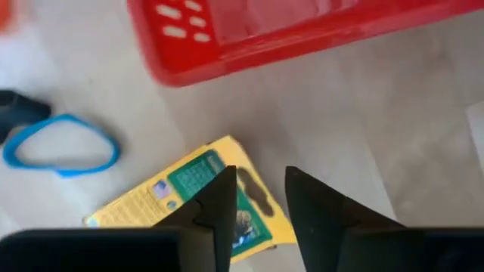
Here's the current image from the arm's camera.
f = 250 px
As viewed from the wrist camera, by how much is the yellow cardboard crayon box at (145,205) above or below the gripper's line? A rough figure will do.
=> Down by 1 inch
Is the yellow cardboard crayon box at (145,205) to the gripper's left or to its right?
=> Left
